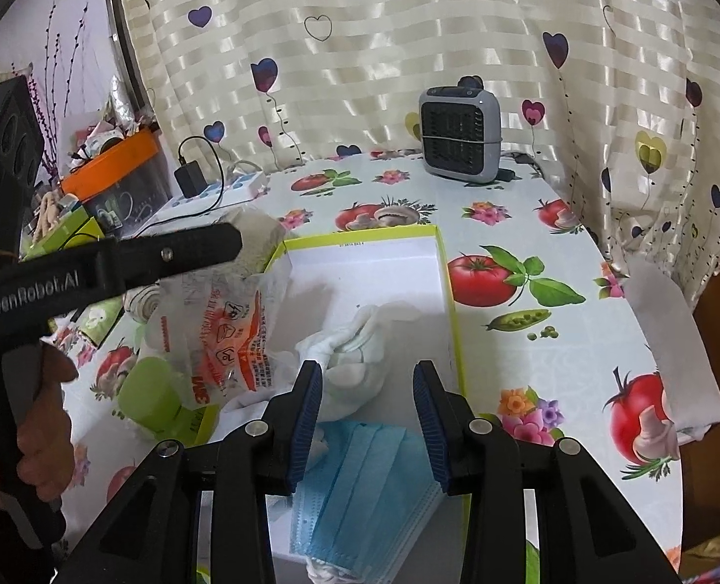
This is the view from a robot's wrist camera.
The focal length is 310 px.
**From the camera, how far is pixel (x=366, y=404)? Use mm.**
about 186 millimetres

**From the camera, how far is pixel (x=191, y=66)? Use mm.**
about 412 millimetres

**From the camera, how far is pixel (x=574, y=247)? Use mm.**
about 250 millimetres

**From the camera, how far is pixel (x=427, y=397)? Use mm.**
about 95 millimetres

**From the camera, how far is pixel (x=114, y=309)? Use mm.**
about 312 millimetres

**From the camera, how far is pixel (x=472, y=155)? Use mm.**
about 352 millimetres

